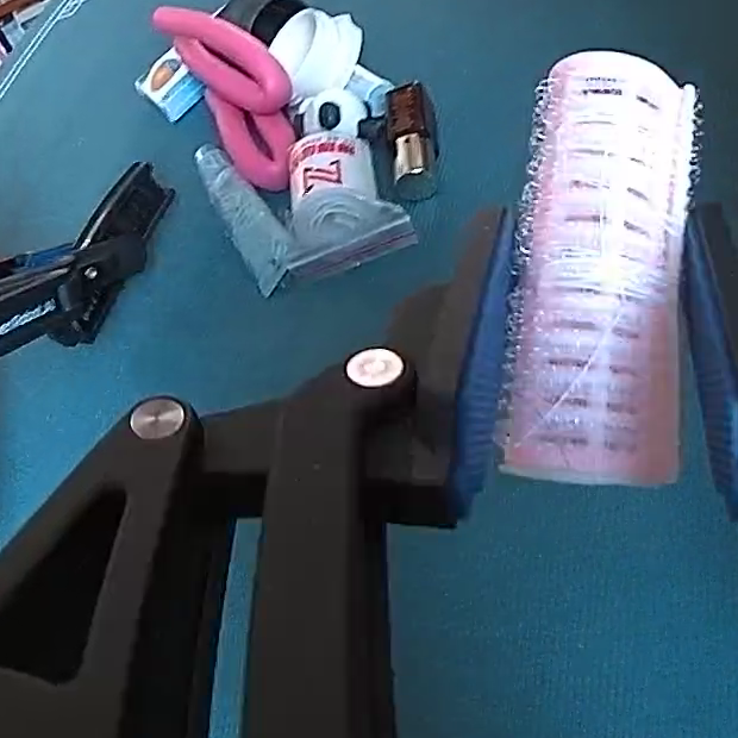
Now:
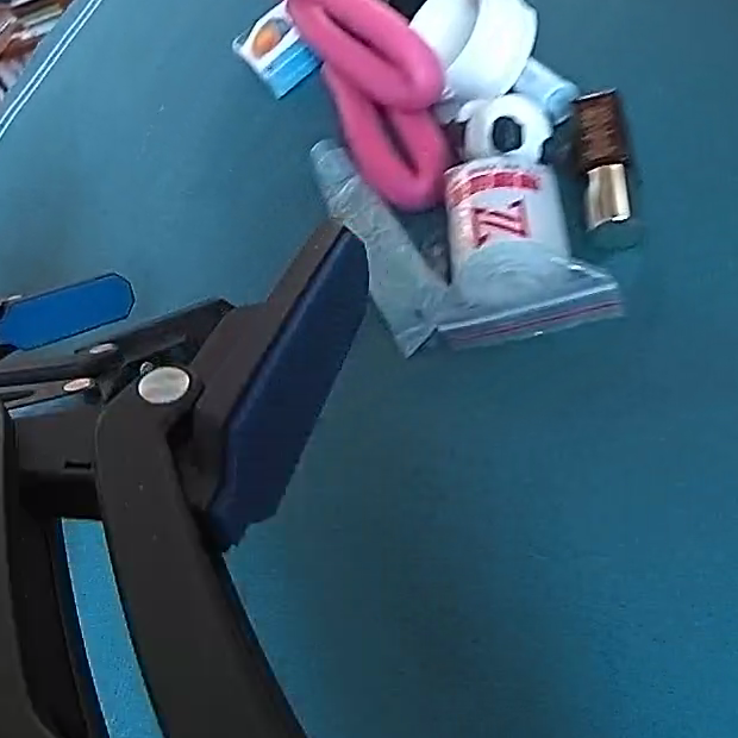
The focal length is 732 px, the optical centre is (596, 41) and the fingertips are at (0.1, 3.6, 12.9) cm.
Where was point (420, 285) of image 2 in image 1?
[274, 239]
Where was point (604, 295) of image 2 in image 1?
[402, 227]
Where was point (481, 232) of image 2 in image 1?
[308, 184]
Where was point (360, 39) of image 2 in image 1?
[226, 61]
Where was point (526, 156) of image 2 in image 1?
[344, 130]
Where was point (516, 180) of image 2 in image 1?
[335, 147]
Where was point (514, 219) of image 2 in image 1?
[332, 173]
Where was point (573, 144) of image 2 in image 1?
[384, 123]
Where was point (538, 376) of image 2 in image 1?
[351, 292]
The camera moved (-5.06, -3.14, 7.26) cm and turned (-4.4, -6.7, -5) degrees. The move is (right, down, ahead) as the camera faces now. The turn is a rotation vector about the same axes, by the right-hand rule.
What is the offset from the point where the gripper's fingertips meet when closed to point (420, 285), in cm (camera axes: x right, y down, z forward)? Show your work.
Same point in image 1: (274, 239)
Lens distortion: significant, but it mostly cancels in the depth
Without the rotation = (274, 239) rotated by (4.4, 6.7, 5) degrees = (363, 149)
Disparity in y = 149 − 285 = -136 px
Pixels from centre = 149 − 41 = 108 px
Depth = (focal length × move down − pixels from centre × move ahead) / disparity = (732 × (-3.14) − 108 × 7.26) / (-136) = (-2298.48 − 784.08) / (-136) = -3082.56 / (-136) = 22.7 cm
Right of the camera ≈ -5.8 cm
Down from the camera ≈ 8.0 cm
Offset = (right, down, depth) − fingertips = (-5.8, 8.0, 22.7) − (0.1, 3.6, 12.9) = (-5.9, 4.4, 9.8) cm
Between the fingers? no
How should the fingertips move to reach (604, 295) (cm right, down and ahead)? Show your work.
Same point in image 1: (402, 227)
Lens distortion: small
Without the rotation = (402, 227) rotated by (4.4, 6.7, 5) degrees = (481, 151)
Disparity in y = 151 − 295 = -144 px
Pixels from centre = 151 − 41 = 110 px
Depth = (focal length × move down − pixels from centre × move ahead) / disparity = (732 × (-3.14) − 110 × 7.26) / (-144) = (-2298.48 − 798.6) / (-144) = -3097.08 / (-144) = 21.5 cm
Right of the camera ≈ 0.2 cm
Down from the camera ≈ 7.8 cm
Offset = (right, down, depth) − fingertips = (0.2, 7.8, 21.5) − (0.1, 3.6, 12.9) = (0.1, 4.2, 8.6) cm
Between the fingers? no
